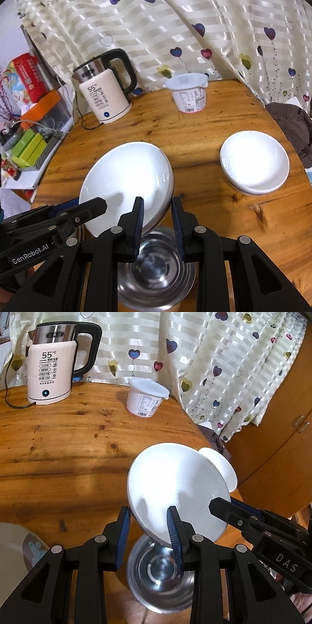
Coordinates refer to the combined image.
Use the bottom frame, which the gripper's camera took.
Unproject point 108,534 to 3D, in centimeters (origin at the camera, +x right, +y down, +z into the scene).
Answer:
(-2.9, 4.1, 8.2)

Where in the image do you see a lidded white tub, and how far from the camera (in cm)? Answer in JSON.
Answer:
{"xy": [145, 398], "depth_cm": 35.0}

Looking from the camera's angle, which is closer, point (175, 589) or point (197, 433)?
point (175, 589)

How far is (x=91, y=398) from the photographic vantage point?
1.244 ft

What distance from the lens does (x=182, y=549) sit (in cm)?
7.1

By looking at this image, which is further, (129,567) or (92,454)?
(92,454)

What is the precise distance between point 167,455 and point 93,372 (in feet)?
1.60

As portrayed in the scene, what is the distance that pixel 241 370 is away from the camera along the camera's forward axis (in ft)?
1.96

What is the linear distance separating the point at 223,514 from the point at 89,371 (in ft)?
1.88

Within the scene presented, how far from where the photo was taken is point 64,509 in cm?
18.2

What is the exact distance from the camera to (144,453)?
0.14 metres

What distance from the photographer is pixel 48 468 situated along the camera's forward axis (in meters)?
0.20

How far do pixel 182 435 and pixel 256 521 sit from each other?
14.38 inches

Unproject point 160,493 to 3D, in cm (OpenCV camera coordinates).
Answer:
(0.5, 2.9, 16.7)

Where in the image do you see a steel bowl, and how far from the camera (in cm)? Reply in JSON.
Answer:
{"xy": [160, 576], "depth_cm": 17.4}

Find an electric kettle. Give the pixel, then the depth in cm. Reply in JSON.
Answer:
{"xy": [52, 365], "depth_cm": 22.3}

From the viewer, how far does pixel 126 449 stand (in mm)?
305

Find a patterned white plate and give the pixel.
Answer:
[1,557]

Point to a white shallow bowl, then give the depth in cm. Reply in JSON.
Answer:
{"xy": [222, 462], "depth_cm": 32.7}

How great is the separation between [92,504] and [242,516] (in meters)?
0.20

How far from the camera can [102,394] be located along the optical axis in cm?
41.6
